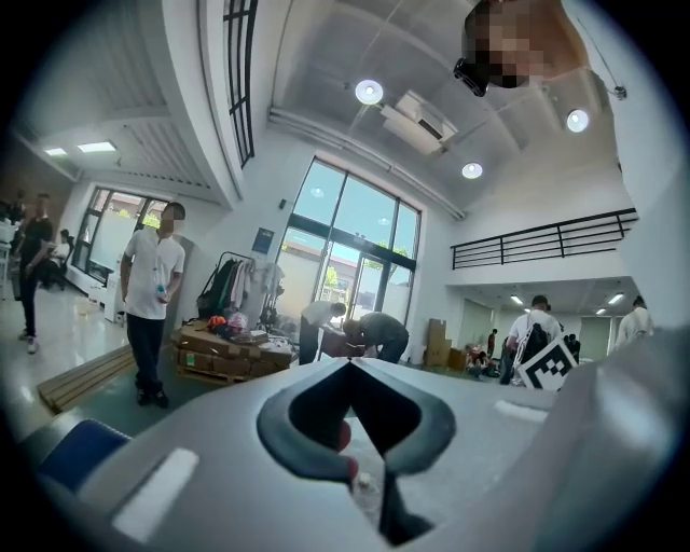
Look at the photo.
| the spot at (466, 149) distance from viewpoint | 3.05 m |
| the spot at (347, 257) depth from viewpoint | 3.60 m |
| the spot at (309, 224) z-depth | 3.23 m |
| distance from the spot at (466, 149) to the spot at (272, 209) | 5.04 m |
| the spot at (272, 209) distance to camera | 2.74 m |
